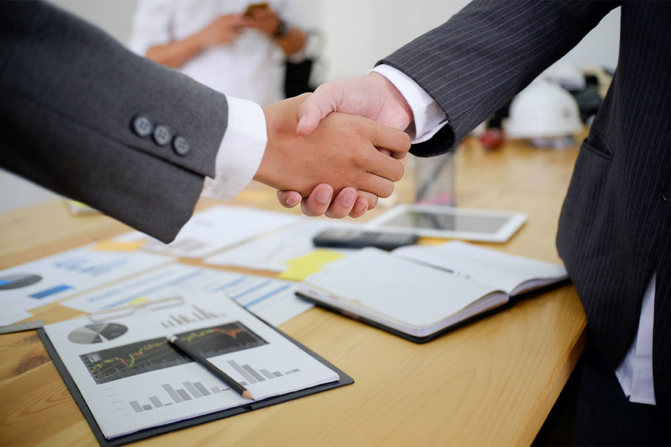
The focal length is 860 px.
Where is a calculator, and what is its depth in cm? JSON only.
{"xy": [363, 240], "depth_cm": 102.1}
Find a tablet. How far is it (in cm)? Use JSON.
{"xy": [451, 222], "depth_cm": 111.9}
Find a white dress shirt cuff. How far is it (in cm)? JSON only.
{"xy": [238, 150], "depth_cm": 77.7}
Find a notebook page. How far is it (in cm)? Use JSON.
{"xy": [397, 288], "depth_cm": 84.1}
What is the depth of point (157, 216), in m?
0.701
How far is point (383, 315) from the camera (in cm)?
79.0
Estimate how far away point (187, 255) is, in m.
1.010
